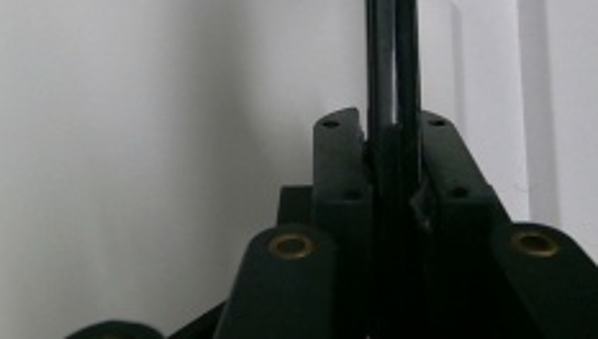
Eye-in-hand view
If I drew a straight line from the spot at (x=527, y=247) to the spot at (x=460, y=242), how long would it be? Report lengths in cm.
0.9 centimetres
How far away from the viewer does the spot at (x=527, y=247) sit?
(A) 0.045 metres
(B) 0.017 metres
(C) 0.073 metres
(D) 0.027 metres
(C) 0.073 metres
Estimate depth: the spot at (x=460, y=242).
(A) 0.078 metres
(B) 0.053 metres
(A) 0.078 metres
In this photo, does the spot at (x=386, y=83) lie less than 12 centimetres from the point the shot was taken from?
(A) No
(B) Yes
(B) Yes
